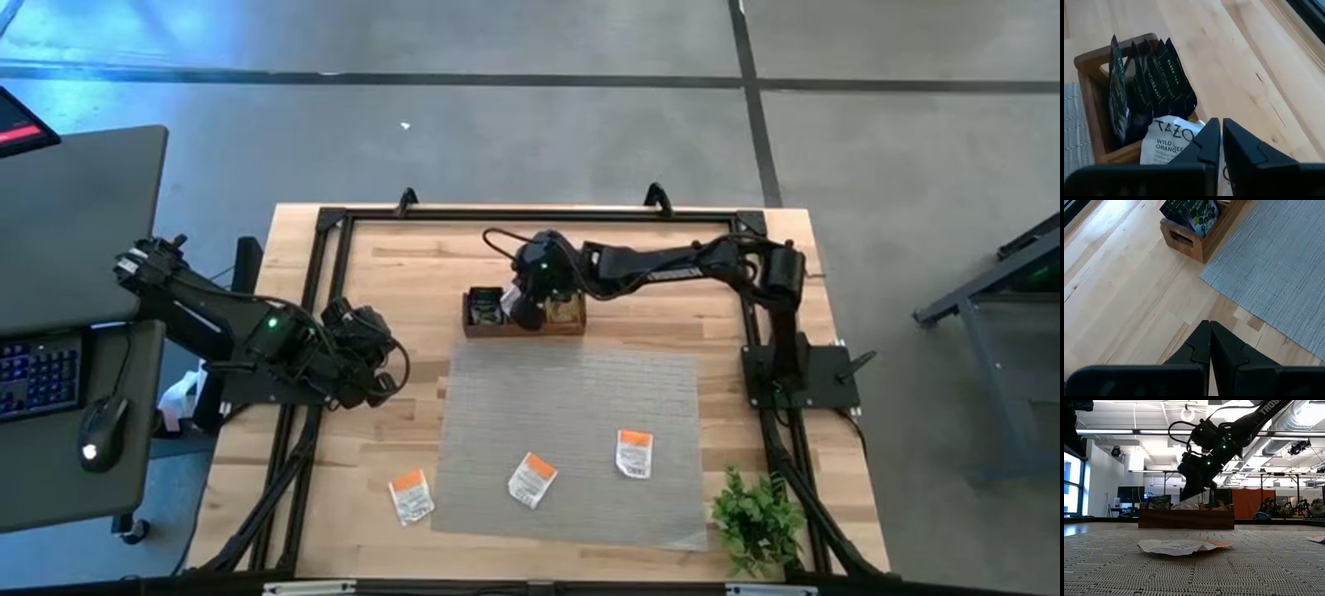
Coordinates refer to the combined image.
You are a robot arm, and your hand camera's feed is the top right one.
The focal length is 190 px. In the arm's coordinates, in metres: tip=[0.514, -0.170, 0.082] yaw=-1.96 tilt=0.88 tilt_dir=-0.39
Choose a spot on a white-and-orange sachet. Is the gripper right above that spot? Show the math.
White-and-orange sachet: pixel (1164, 142)
Where the gripper would land: (1217, 154)
Error right in the image ≈ -0.037 m
Error up in the image ≈ -0.008 m, ignoring height (the point only appears above the landing spot because of the viewpoint)
Image right, in the arm's axes = (cos(yaw), sin(yaw)) = (cos(-1.96), sin(-1.96)) = (-0.379, -0.925)
Image up, in the arm's axes = (-sin(yaw), cos(yaw)) = (0.925, -0.379)
Move = error right × image right + error up × image up = -0.037 × (-0.379, -0.925) + (-0.008) × (0.925, -0.379) = (0.007, 0.037) m
Target = tip + move = (0.514, -0.170) + (0.007, 0.037) = (0.521, -0.133) m
Distance to move = √(0.007² + 0.037²) = 0.038 m
Lined up (within 0.02 m)? 0.038 ≥ 0.02, so no
